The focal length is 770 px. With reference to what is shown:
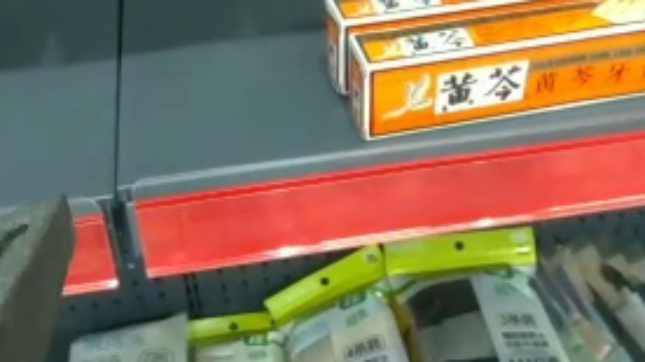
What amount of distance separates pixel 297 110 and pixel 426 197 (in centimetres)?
8.9

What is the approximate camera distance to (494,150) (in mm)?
422

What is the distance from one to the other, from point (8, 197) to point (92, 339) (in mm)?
462

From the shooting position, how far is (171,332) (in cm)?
82.5

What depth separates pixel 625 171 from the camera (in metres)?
0.435

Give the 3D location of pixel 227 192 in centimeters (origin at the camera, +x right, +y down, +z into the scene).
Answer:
(-4.9, 0.7, 40.4)

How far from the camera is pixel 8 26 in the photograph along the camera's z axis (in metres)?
0.531

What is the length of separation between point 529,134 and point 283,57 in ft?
0.527

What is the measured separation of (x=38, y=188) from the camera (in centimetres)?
39.8

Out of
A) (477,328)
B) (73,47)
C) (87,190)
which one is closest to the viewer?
(87,190)

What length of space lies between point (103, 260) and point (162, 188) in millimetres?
48

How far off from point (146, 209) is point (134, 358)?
45.1cm

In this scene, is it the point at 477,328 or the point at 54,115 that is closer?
the point at 54,115

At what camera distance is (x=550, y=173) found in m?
0.432

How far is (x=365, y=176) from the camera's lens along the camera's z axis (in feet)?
1.359

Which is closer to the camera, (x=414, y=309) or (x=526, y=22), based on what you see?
(x=526, y=22)

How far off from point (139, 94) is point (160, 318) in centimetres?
44.2

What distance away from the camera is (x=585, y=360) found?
0.867 meters

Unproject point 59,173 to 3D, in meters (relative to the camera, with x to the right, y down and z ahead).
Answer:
(-0.139, -0.003, 0.407)

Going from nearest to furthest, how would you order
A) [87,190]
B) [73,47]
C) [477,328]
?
[87,190], [73,47], [477,328]

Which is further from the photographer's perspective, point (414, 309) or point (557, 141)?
point (414, 309)

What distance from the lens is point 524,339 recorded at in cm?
81.2

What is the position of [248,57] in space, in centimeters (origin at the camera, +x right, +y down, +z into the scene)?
(-4.6, -7.7, 49.0)
